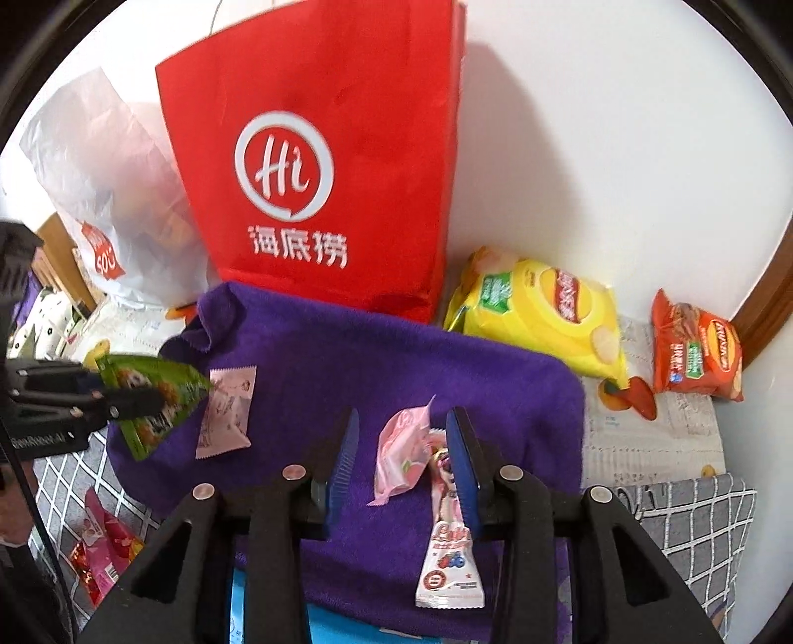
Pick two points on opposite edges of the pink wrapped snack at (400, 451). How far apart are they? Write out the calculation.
True span ≈ 3.4 cm
Edges: (379, 436), (425, 469)
Span in pixels = √((425 - 379)² + (469 - 436)²) = 57 px
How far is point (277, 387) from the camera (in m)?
0.234
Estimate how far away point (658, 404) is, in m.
0.233
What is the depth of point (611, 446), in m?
0.206
